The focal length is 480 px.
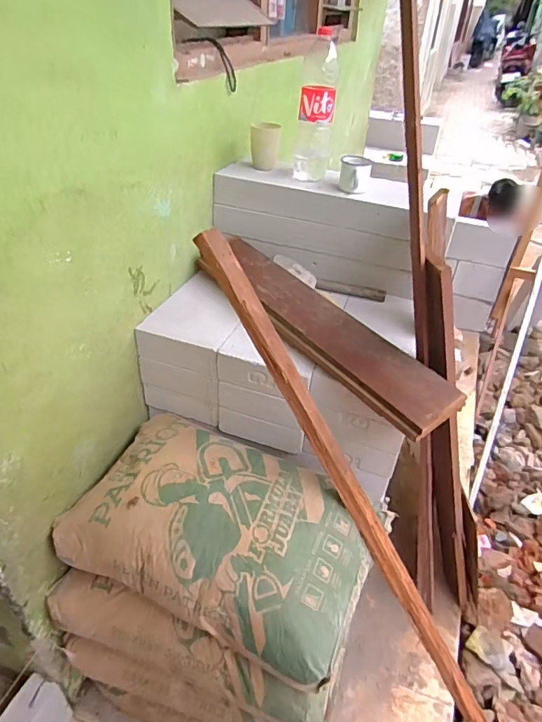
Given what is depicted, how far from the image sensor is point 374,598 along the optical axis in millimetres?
1586

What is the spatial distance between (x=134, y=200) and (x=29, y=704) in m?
1.173

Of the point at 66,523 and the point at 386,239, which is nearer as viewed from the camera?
the point at 66,523

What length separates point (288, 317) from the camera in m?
1.003

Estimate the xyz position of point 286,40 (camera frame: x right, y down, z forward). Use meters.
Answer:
(0.052, -1.119, 1.673)

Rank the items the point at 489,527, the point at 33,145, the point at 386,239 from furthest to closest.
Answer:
the point at 489,527, the point at 386,239, the point at 33,145

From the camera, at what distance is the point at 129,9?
2.673 ft

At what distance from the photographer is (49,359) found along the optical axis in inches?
32.54

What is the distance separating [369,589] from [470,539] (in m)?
0.510

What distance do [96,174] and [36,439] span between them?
1.558 feet

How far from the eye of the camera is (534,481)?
2120 millimetres

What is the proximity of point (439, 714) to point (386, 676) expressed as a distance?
6.32 inches

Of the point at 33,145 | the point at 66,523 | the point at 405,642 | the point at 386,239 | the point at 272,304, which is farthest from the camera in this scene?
the point at 405,642

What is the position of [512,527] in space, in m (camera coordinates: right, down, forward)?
(0.951, 0.658, 1.893)

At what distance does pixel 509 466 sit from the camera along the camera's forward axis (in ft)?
7.146

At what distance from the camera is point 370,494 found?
1.107 meters

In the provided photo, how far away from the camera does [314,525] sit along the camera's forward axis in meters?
0.868

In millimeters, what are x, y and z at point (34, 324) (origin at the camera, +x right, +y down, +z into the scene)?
(-380, -59, 772)

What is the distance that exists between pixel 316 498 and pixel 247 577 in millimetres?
196

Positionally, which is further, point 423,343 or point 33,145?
point 423,343

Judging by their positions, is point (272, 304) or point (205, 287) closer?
point (272, 304)

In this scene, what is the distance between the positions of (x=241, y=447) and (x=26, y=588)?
1.614ft

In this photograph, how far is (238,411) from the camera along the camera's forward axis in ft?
3.557
